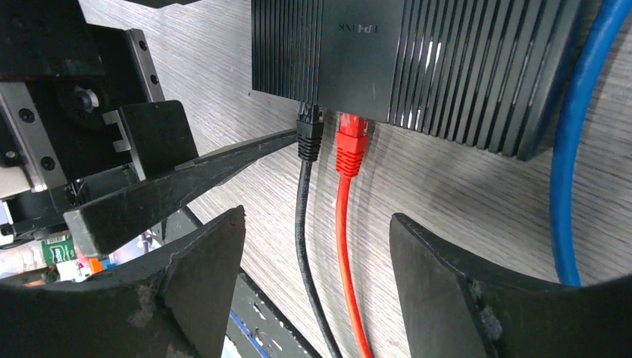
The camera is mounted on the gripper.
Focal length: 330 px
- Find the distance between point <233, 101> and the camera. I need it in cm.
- 25.1 centimeters
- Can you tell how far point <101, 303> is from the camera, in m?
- 0.054 meters
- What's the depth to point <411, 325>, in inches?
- 4.3 inches
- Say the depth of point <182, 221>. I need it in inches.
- 15.0 inches
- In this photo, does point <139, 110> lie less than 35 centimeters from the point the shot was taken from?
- yes
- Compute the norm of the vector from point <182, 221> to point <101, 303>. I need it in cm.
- 35.0 centimeters
